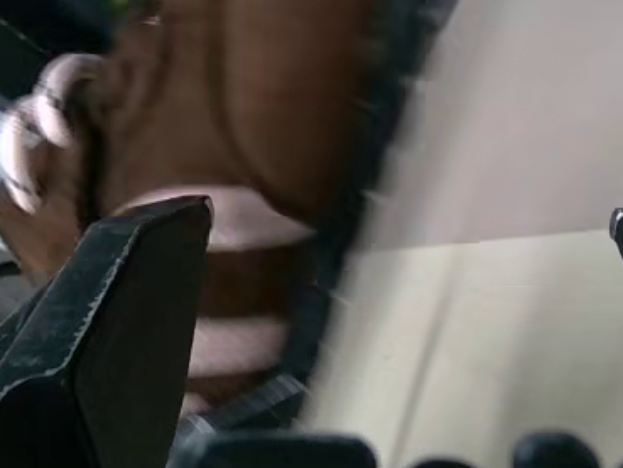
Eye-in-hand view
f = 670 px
The surface at x=41, y=323 lies at roughly 65 millimetres from the camera.
Measured from the camera, the surface at x=455, y=304 is 356 millimetres away.
Between the surface at x=169, y=239 and the surface at x=431, y=333, the nearer to the camera turns out to be the surface at x=169, y=239.
The camera sees the surface at x=443, y=325 at a depth of 354 millimetres.
